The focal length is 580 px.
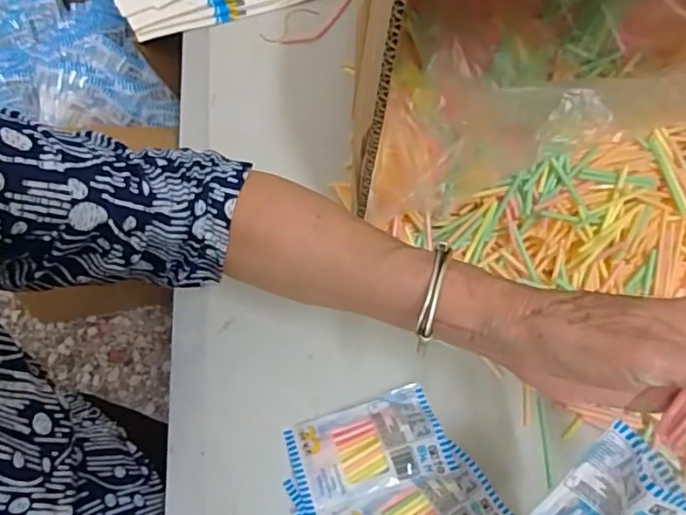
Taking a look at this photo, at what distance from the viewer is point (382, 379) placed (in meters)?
0.422

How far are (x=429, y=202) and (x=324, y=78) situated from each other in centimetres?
20.2

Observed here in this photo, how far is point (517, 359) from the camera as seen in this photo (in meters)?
0.293

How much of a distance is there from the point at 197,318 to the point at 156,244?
123 mm

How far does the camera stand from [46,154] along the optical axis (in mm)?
267

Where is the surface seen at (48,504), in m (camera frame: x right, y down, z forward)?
(-0.160, 0.134, 0.299)

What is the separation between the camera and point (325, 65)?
583 mm

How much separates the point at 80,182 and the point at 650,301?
0.875 feet

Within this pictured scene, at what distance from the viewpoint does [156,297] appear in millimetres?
1119

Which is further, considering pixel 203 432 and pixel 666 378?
pixel 203 432

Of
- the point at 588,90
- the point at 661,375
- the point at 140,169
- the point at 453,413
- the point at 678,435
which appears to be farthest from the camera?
the point at 453,413

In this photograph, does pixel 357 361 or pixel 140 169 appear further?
pixel 357 361

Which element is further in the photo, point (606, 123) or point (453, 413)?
point (453, 413)

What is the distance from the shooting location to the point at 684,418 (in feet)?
0.881

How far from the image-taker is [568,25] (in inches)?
18.13

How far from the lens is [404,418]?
1.322ft

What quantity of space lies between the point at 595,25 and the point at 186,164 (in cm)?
33.0

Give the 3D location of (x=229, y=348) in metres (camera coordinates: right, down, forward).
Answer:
(-0.086, 0.069, 0.432)

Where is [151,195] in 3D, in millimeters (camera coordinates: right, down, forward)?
(-103, -33, 309)

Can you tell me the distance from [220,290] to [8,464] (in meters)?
0.208

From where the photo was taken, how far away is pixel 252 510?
375 millimetres

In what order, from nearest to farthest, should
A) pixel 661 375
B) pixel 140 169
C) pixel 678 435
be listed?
pixel 661 375
pixel 678 435
pixel 140 169

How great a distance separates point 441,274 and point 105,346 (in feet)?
3.002
